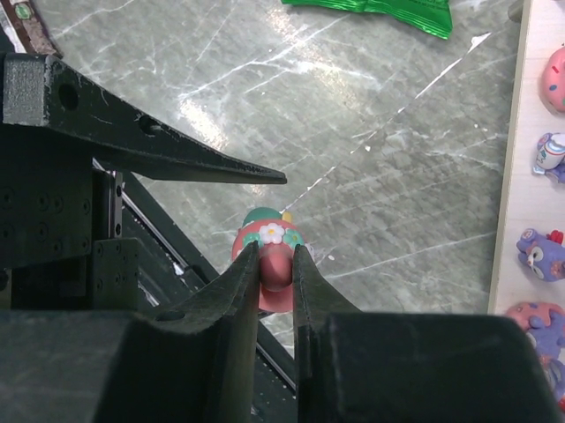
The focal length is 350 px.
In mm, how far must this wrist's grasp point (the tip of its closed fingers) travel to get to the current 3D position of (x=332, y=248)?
298

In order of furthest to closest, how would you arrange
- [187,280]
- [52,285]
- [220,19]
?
[187,280] → [220,19] → [52,285]

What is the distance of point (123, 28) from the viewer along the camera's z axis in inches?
17.33

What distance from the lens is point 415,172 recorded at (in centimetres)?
40.7

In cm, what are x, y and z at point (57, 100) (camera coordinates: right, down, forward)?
(-6.6, -3.1, 9.8)

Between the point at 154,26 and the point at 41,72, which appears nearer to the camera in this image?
the point at 41,72

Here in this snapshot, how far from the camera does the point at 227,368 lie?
0.066 m

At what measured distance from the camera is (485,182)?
1.300 ft

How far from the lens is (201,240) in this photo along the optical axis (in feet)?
1.540

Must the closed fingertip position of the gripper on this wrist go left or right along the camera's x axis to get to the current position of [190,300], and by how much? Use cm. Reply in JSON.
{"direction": "left", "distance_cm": 1.9}

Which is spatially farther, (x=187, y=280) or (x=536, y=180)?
(x=187, y=280)

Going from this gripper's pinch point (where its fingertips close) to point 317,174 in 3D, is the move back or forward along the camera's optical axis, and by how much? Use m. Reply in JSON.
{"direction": "forward", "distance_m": 0.278}

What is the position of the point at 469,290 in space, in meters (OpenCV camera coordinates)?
(0.219, 0.098, 0.419)

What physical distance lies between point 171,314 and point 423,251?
0.395 metres

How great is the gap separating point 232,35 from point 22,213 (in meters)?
0.381

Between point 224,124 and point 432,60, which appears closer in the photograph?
point 432,60

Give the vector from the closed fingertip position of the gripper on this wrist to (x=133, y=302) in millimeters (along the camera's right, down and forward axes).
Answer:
(-76, 31, 32)

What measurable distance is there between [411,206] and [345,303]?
358 mm

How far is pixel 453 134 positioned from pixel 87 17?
481mm

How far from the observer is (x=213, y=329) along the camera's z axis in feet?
0.204

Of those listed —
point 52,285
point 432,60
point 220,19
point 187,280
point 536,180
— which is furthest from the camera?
point 187,280

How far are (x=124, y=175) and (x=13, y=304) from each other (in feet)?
1.273

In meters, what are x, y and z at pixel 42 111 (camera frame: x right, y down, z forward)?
(-0.067, -0.027, 0.093)

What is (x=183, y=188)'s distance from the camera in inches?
18.18

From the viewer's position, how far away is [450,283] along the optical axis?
0.421 m

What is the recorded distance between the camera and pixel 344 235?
434mm

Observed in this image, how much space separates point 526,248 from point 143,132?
13.77 inches
